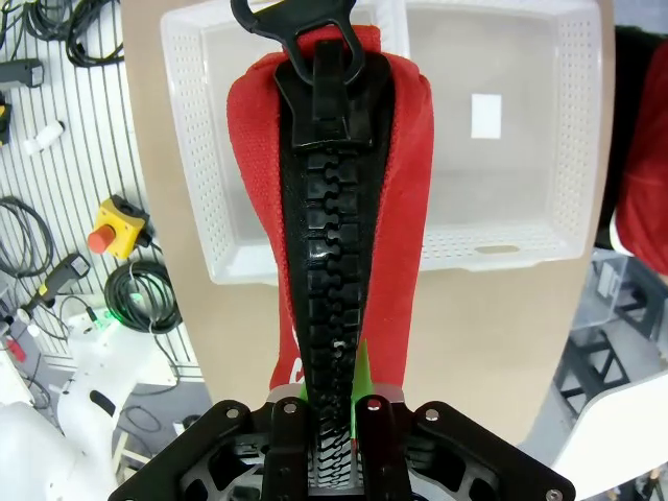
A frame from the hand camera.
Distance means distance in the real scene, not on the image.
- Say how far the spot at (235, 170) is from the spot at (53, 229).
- approximately 0.465 meters
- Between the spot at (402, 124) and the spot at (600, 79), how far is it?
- approximately 0.343 meters
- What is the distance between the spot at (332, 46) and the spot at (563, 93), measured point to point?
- approximately 0.393 meters
